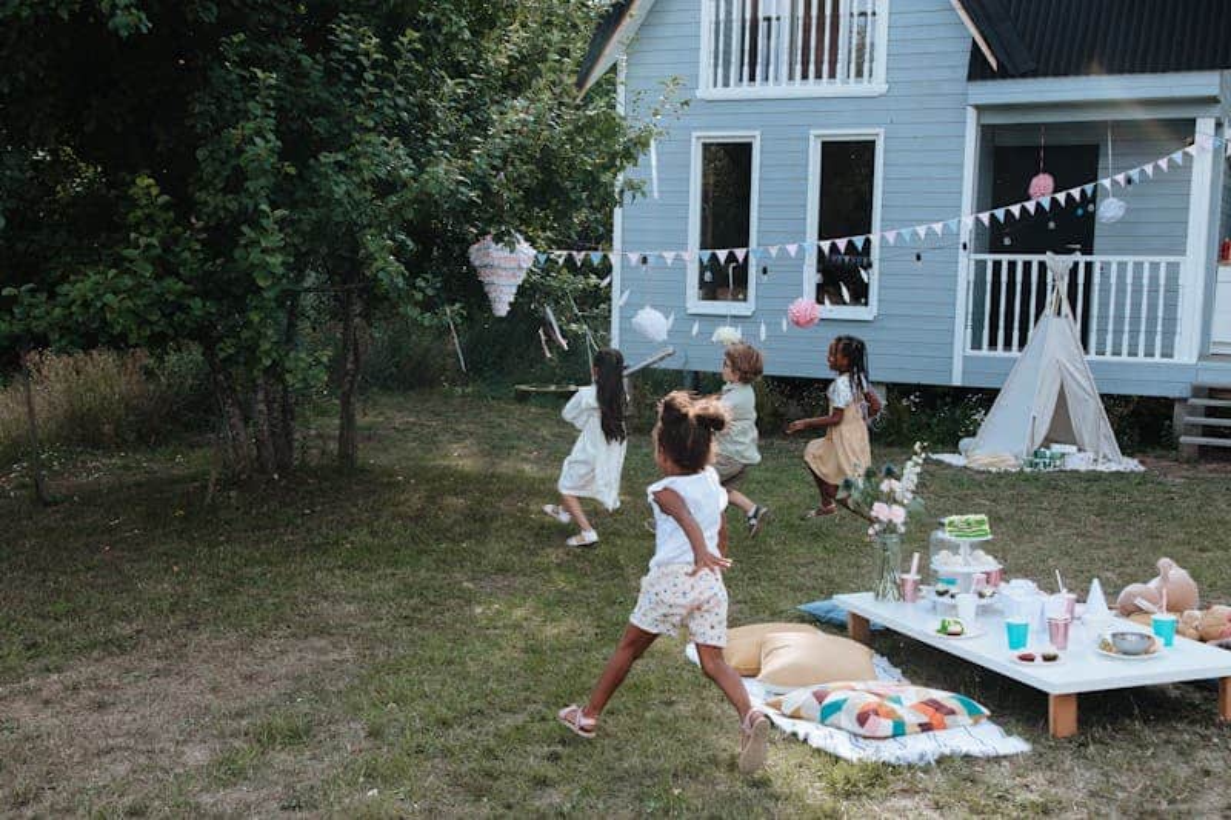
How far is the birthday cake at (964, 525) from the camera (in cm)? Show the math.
Edge pixels: (943, 527), (990, 527)
Actual size ≈ 22.8 cm
Apparent size = 990 − 943 = 47 px
Focal length ≈ 1210 px
Depth = focal length × actual size / apparent size = 1210 × 22.8 / 47 = 587.0 cm
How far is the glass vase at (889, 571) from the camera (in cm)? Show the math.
Edge pixels: (888, 533), (887, 601)
Actual size ≈ 32.3 cm
Apparent size = √((888 − 887)² + (601 − 533)²) = 68 px
Depth = focal length × actual size / apparent size = 1210 × 32.3 / 68 = 574.8 cm
